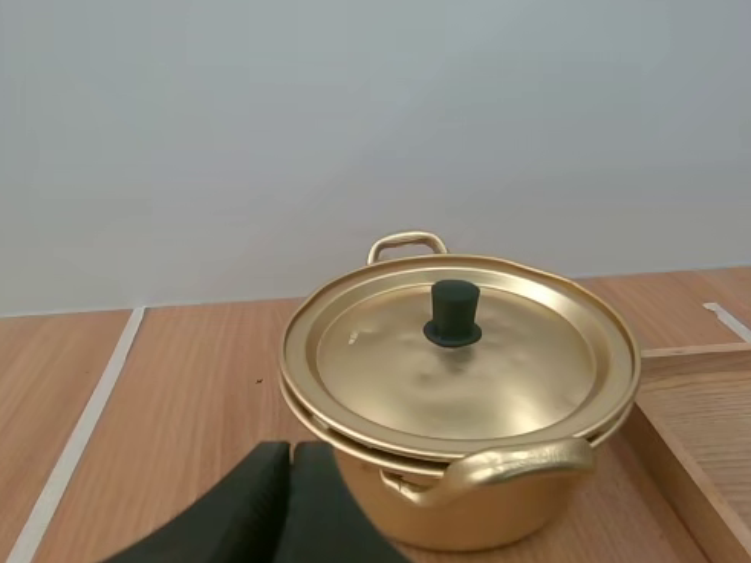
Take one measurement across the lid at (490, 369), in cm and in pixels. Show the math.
Physical size ≈ 16.3 cm
Endpoints: (302, 307), (617, 412)
Size in the image = sqrt((617 - 302)^2 + (412 - 307)^2) = 332 px
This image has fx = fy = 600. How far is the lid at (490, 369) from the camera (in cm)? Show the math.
Depth = focal length * physical size / size in the image = 600 * 16.3 / 332 = 29.5 cm
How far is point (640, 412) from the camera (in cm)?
31.6
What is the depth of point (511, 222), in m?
0.474
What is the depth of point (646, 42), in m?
0.412
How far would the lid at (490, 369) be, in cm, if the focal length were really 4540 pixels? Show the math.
Depth = focal length * physical size / size in the image = 4540 * 16.3 / 332 = 222.9 cm
